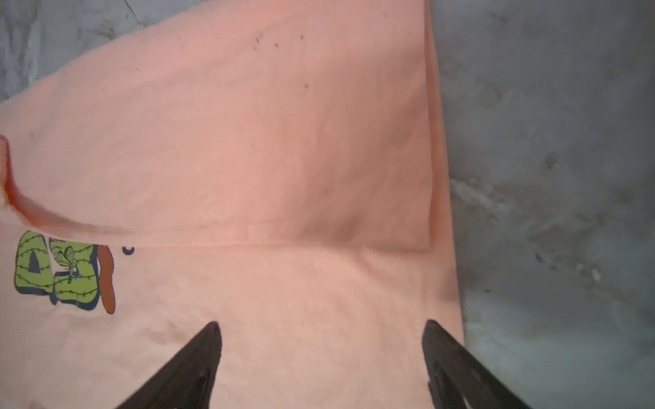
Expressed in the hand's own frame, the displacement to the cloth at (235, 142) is 5.5 centimetres left, 5.2 centimetres up and 8.9 centimetres forward.
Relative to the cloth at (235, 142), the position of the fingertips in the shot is lower.
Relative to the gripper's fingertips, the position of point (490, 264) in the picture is higher.
